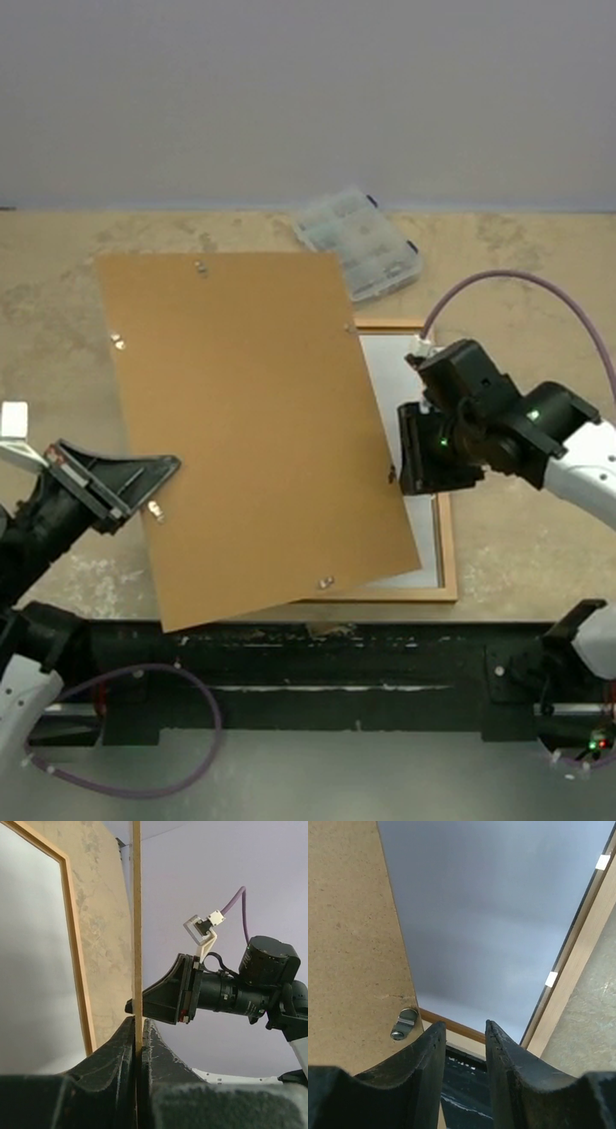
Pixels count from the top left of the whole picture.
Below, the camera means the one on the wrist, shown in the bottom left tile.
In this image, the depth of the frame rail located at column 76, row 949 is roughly 21.5in.
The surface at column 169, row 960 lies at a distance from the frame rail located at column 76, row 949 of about 16.9in.
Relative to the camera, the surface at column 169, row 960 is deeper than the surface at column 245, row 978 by 20.9in.
